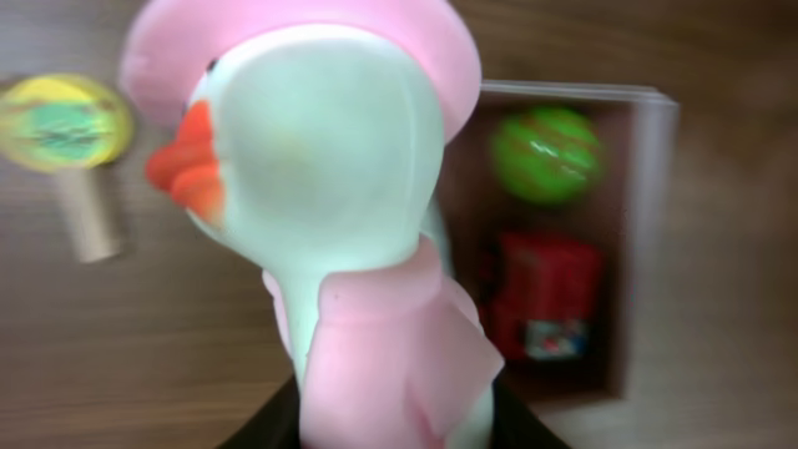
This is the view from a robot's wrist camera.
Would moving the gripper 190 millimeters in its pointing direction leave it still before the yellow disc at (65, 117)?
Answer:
no
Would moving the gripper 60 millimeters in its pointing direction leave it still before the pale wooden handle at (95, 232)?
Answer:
yes
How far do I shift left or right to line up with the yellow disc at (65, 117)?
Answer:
left: 17.8 centimeters
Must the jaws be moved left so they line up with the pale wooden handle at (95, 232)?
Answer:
yes
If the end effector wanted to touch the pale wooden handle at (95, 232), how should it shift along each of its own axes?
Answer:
left: 17.4 centimeters, down: 3.2 centimeters and forward: 13.3 centimeters
